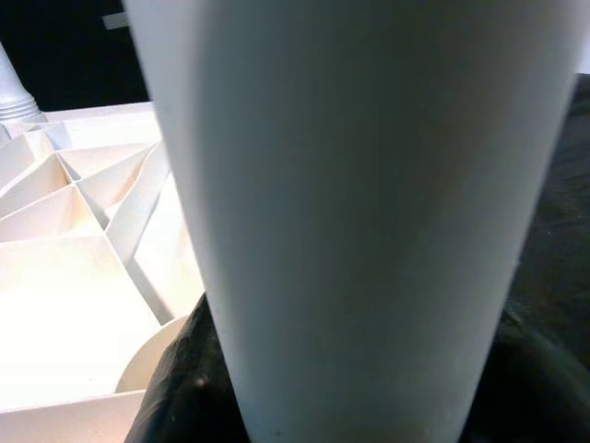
Depth reading at the spot at pixel (5, 244) in meters?
Answer: approximately 0.240 metres
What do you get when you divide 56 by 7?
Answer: 8
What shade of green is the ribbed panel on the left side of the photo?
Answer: The ribbed panel isn't green; it is white or cream.
What's the distance to the leg @ (369, 185) from the camera position in meters?
Answer: approximately 0.044 metres
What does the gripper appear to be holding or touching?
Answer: a smooth, pale, tapered piece
From the camera, how far is the spot at pixel (328, 23) in meters?
Answer: approximately 0.038 metres
How far are the leg @ (369, 185) and the spot at pixel (549, 246) from each other in meters?
Answer: approximately 0.286 metres
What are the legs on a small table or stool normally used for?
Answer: holding it up off the floor
